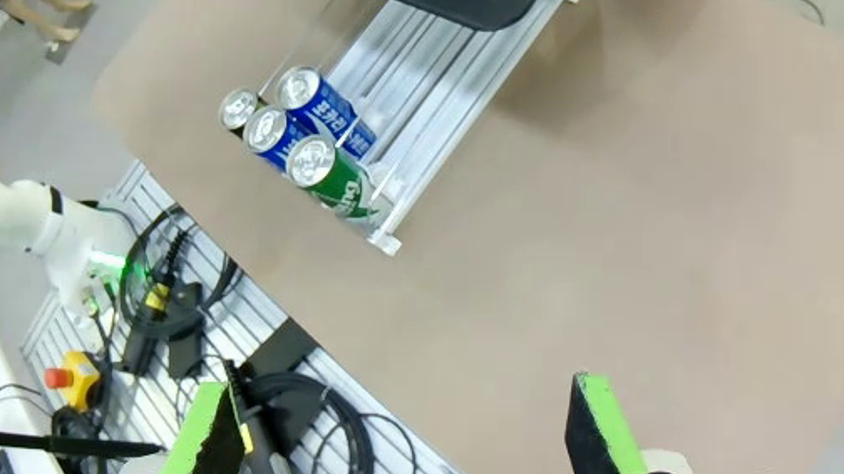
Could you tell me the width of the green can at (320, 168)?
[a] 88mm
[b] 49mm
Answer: [b]
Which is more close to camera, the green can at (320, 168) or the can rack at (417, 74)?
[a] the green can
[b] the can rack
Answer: [a]
